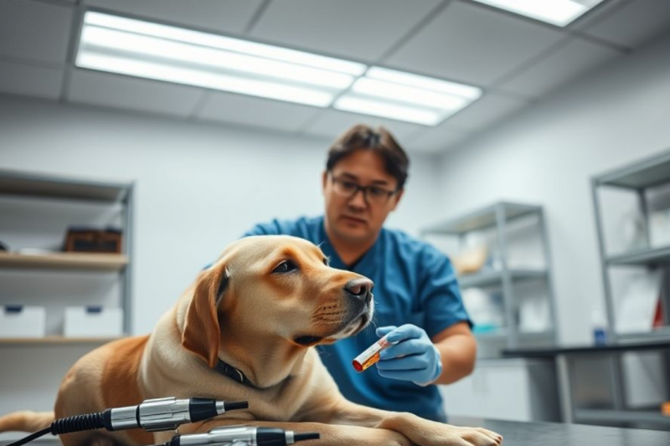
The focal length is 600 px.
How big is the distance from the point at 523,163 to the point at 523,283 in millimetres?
758

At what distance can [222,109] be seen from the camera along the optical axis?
3578 mm

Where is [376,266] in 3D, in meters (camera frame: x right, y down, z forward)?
(0.10, 0.11, 1.51)

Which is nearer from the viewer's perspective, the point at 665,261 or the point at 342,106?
the point at 665,261

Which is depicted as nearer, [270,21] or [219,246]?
[270,21]

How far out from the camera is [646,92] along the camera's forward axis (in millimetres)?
3023

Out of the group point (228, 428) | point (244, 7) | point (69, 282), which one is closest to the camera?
point (228, 428)

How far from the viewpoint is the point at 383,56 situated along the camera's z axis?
2.98m

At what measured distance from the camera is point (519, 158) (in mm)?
3828

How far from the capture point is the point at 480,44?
9.44 ft

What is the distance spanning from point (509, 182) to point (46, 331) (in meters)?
2.90

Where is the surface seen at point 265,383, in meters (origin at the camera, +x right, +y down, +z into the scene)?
(-0.10, 0.22, 0.83)

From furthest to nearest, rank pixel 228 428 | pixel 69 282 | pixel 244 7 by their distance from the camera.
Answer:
pixel 69 282
pixel 244 7
pixel 228 428

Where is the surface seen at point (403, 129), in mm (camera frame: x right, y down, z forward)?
(453, -622, 3971)

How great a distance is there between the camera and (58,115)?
342 cm

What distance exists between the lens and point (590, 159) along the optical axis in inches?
131

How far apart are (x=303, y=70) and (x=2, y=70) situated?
151cm

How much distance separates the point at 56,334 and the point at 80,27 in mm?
1618

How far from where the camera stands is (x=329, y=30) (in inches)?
106

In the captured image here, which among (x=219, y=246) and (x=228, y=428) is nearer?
(x=228, y=428)

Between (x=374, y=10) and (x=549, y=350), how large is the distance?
1711 millimetres

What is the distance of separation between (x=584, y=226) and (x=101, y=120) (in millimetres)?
2858

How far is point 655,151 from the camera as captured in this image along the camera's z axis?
2.97 meters
